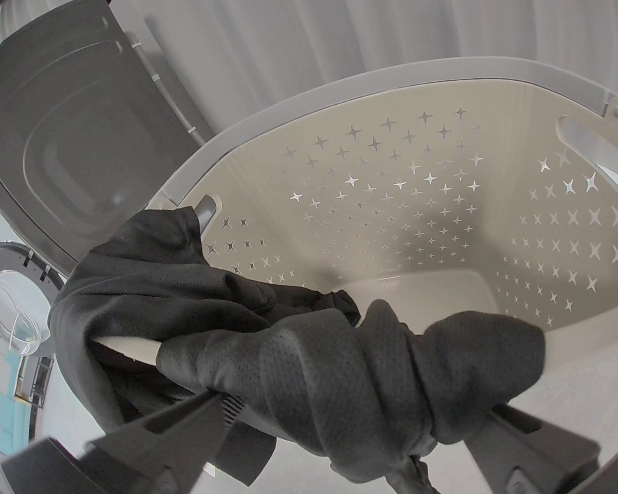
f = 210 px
[INFO] point (225, 282) z-depth: 14.5 centimetres.
[INFO] lens-to-point (152, 284) distance: 11.2 centimetres.
[INFO] depth reading for point (397, 218): 30.3 centimetres.
[INFO] point (228, 248) camera depth: 24.8 centimetres.
